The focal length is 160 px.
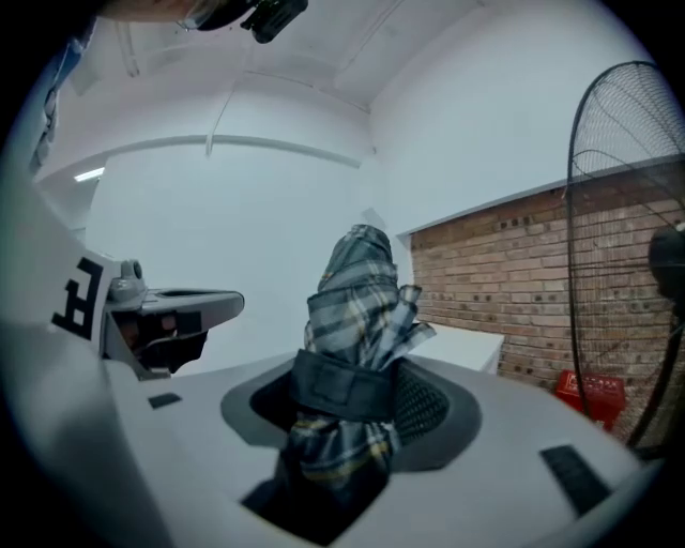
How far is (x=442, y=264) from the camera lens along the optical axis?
3.478 ft

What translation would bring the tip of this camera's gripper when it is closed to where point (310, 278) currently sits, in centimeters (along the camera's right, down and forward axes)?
(-23.5, -0.7, 96.9)

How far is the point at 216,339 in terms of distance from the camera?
767 mm

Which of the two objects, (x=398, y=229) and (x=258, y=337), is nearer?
(x=258, y=337)

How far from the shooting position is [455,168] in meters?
0.764

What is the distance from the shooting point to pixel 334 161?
1.250m

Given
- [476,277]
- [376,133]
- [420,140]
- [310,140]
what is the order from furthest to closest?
[376,133] > [310,140] > [420,140] > [476,277]

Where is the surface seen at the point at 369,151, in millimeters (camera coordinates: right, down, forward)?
(230, -1195, 1368)

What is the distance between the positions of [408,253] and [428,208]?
440 mm

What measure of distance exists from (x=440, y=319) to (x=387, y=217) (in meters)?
0.894

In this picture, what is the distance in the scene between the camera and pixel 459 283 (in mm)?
945

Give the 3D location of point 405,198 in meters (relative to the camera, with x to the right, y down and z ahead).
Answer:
(0.451, -0.567, 1.138)

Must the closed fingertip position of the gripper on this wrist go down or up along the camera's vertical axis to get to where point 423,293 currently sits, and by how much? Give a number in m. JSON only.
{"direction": "down", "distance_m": 0.121}

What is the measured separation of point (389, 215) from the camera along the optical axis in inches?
49.97

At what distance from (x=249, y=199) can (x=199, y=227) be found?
0.368 meters

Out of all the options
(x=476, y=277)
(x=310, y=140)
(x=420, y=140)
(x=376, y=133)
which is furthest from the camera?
(x=376, y=133)

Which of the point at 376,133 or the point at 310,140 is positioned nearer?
the point at 310,140

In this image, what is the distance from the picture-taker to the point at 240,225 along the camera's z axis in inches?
34.99

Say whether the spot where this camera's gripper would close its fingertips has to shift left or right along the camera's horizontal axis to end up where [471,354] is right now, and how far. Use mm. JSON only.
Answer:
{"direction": "right", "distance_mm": 481}

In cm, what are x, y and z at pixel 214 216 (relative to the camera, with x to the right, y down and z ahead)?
(-82.8, -34.8, 81.5)

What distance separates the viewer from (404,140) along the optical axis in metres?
1.065

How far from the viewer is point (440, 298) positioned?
107.5cm

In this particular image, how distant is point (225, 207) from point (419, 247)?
1.444m

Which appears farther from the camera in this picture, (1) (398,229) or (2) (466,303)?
(1) (398,229)

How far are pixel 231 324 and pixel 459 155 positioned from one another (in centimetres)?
170.5

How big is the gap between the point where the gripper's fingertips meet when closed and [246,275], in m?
0.988

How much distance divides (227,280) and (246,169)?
78.1 cm
